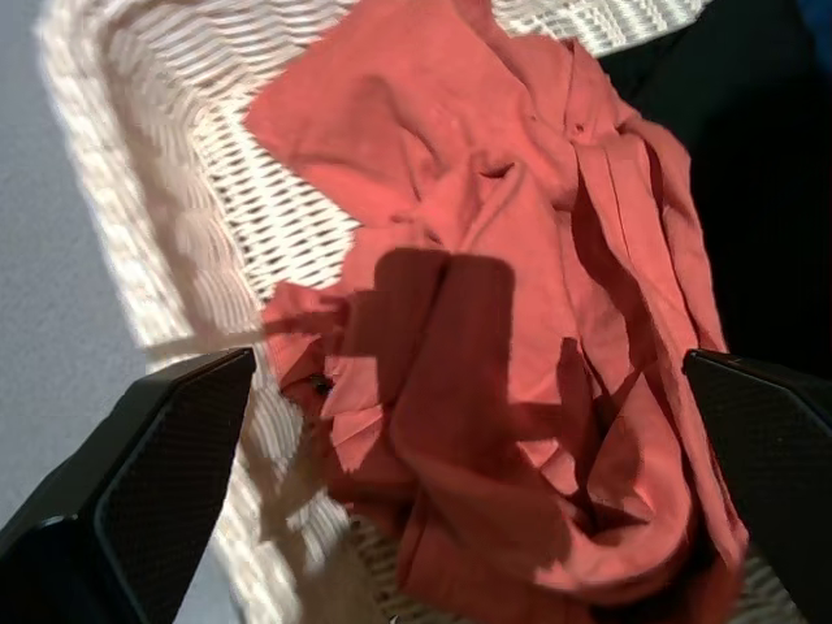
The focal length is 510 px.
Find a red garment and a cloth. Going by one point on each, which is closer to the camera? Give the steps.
Red garment: at (521, 299), depth ≈ 17.7 cm
Cloth: at (735, 83), depth ≈ 20.9 cm
Comparison: 17.7 < 20.9
Answer: red garment
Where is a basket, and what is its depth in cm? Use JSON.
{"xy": [203, 221], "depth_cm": 20.4}
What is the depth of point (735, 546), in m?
0.147
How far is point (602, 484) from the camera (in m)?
0.162
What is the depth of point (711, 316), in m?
0.171
